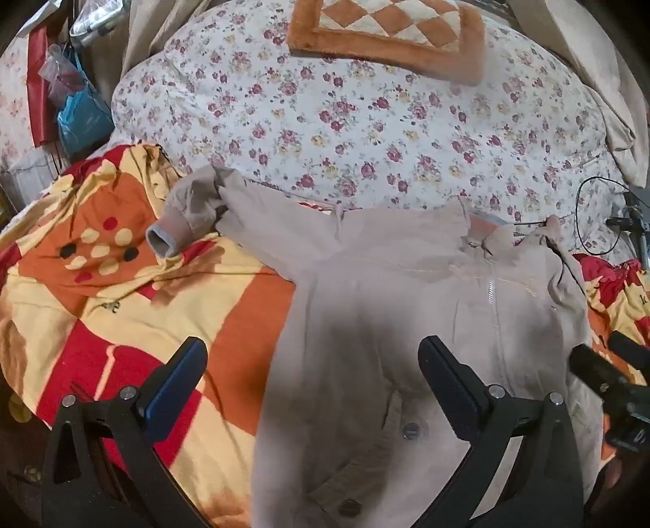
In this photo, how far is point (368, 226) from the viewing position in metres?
0.359

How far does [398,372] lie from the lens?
18.8 cm

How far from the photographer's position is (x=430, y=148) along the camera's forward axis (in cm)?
38.1

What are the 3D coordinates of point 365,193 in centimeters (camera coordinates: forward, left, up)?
(42.1, -9.3, 12.7)

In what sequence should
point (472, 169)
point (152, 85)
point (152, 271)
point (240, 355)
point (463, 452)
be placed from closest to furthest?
point (463, 452)
point (240, 355)
point (152, 271)
point (472, 169)
point (152, 85)

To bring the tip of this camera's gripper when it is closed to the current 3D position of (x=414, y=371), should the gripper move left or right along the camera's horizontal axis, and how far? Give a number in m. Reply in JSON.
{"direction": "right", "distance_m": 0.087}

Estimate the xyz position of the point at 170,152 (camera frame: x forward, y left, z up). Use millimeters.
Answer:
(453, 321, 255)

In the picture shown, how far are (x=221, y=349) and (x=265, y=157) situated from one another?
0.351 m

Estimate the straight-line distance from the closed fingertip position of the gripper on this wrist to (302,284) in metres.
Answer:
0.120

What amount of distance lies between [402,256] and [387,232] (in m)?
0.063

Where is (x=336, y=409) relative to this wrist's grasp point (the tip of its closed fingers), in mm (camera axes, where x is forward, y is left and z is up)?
(36, -18, -74)

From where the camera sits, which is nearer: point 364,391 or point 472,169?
point 364,391

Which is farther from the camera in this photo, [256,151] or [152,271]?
[256,151]

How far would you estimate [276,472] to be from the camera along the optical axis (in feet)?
0.439

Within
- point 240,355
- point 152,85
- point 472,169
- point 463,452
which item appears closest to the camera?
point 463,452

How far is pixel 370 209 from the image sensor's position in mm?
394

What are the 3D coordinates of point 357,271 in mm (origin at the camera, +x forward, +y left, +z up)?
(263, -48, -6)

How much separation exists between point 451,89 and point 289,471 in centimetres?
60.7

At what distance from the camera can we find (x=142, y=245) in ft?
1.174

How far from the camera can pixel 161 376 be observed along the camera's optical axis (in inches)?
2.80

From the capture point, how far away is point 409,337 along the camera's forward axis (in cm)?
20.8

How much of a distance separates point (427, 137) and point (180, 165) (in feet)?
1.661

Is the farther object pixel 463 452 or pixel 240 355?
pixel 240 355

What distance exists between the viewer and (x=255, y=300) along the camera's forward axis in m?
0.263

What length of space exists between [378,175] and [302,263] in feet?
0.786

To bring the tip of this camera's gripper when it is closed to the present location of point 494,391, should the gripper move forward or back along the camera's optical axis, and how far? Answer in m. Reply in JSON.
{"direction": "back", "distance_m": 0.071}

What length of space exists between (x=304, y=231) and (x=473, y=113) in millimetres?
426
